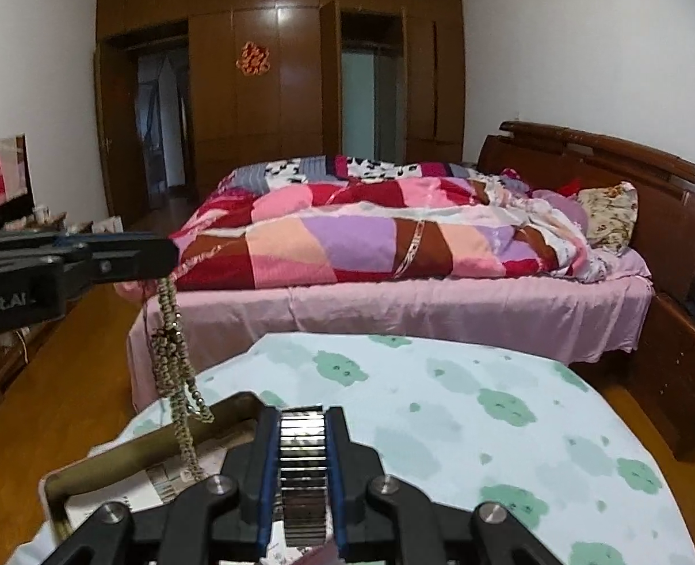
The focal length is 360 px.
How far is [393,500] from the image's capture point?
0.067 meters

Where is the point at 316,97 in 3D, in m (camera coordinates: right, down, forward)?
(-0.224, -1.710, 2.915)

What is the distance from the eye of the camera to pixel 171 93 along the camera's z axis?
3.827 metres

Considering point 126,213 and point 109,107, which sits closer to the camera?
point 109,107

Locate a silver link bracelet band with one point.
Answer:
(304, 477)

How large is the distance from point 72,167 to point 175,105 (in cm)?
237.6

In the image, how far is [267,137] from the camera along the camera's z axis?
2974 millimetres

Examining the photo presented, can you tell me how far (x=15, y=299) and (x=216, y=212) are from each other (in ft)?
4.335

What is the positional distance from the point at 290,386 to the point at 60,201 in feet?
8.861

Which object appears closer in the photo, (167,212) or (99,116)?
(99,116)

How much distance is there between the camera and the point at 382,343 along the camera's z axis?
0.425m

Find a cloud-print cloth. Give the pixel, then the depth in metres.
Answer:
(482, 408), 0.331 metres

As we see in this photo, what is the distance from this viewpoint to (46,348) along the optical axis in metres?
1.264

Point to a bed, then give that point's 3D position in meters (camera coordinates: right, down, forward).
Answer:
[396, 258], at (0.131, -0.066, 0.943)

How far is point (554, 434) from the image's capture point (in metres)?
0.293

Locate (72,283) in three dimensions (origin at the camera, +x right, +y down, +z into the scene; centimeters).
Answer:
(-8.3, -0.2, 8.4)

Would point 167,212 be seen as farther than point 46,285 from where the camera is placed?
Yes

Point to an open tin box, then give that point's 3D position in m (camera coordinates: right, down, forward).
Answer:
(137,448), at (-0.160, 0.125, 0.213)

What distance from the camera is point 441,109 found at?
3113 mm

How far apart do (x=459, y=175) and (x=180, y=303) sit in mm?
1891

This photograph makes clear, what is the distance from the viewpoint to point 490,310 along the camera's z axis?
0.944m
